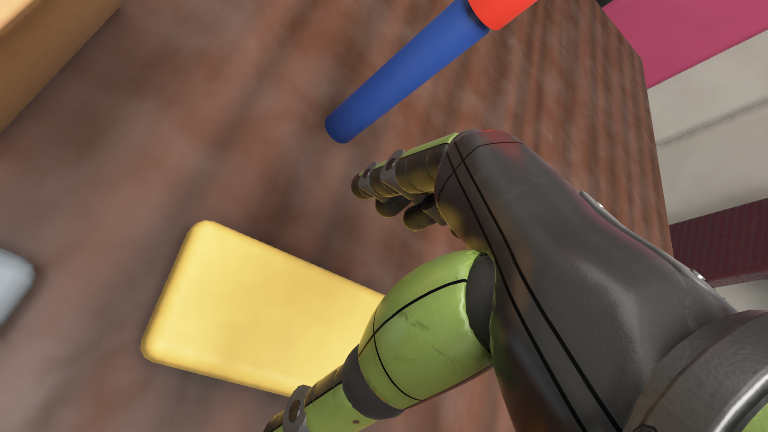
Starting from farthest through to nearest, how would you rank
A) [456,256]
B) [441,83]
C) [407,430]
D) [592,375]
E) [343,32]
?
[441,83] > [343,32] > [407,430] > [456,256] > [592,375]

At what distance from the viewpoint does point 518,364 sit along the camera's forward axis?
0.262 feet

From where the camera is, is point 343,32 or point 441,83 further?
point 441,83

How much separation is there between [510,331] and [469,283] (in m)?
0.018

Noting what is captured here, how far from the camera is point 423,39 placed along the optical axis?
9.44 inches

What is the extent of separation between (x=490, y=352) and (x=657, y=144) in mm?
2611

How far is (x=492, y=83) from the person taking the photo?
488 millimetres

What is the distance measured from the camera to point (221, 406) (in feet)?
0.705

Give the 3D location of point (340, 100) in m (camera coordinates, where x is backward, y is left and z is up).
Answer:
(-0.332, 0.033, 0.087)

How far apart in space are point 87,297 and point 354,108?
18.0 cm

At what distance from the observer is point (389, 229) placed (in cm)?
32.1

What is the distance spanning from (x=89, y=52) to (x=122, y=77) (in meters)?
0.018

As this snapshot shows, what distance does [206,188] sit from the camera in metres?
0.245

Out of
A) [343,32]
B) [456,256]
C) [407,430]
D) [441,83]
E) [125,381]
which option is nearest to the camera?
[456,256]

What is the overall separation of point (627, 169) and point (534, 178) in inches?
25.50

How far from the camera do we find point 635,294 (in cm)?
7.3

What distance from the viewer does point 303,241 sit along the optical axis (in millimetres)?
273

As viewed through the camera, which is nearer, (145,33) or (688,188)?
(145,33)

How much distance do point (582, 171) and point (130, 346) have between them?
528 mm

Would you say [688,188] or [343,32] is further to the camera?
[688,188]

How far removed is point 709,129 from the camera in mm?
2091

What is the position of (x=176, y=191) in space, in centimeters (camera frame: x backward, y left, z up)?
(-23.4, 11.0, 1.3)

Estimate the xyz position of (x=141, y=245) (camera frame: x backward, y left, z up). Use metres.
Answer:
(-0.215, 0.118, -0.014)
